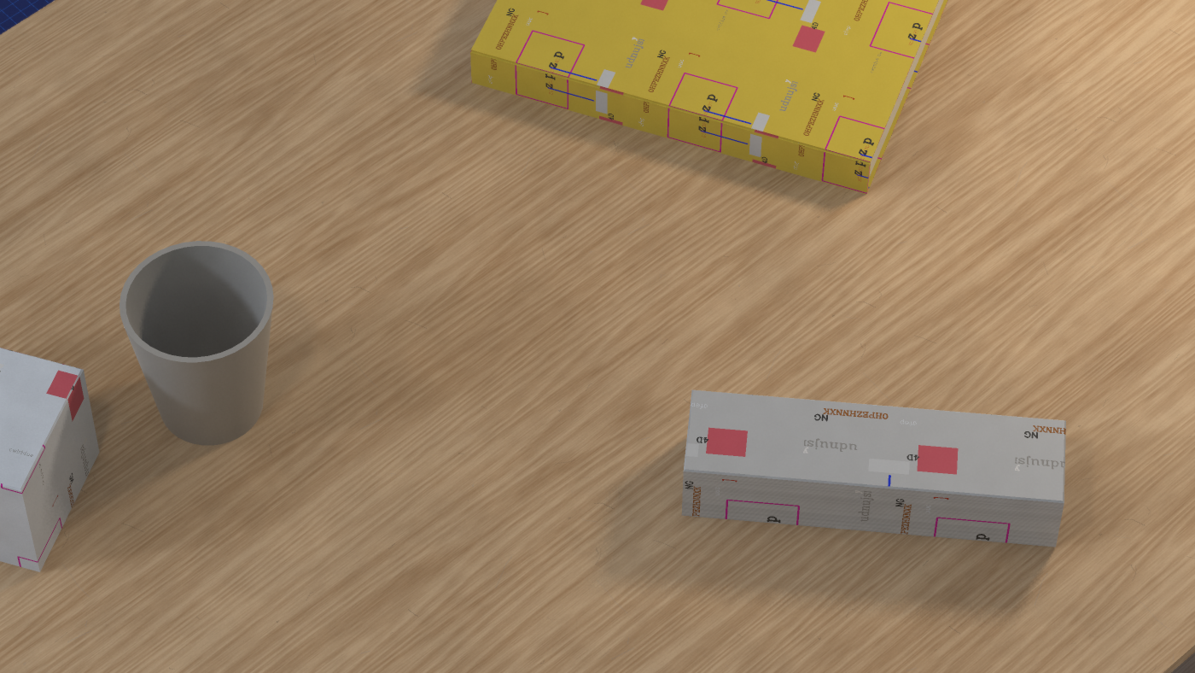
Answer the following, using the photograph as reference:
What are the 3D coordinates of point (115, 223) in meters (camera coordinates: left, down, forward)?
(0.246, -0.058, 1.779)

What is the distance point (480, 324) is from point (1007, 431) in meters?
0.272

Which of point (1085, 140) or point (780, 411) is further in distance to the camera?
point (1085, 140)

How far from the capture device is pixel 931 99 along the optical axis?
1.831 meters

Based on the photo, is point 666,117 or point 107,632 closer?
point 107,632

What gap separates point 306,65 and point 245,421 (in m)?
0.241

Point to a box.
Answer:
(874, 468)

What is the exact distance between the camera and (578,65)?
1.811 metres

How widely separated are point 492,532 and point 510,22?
1.004 ft

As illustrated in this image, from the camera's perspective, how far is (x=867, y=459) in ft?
5.395

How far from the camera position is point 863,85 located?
1.803 meters

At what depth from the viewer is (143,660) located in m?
1.621

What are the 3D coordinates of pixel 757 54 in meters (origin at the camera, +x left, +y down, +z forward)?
(-0.083, -0.147, 1.816)

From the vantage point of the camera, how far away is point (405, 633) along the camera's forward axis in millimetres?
1631

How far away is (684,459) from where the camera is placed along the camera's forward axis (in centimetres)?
164.5

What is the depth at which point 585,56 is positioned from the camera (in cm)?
181.5

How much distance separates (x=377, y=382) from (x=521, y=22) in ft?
0.748

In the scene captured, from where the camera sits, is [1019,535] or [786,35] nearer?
[1019,535]
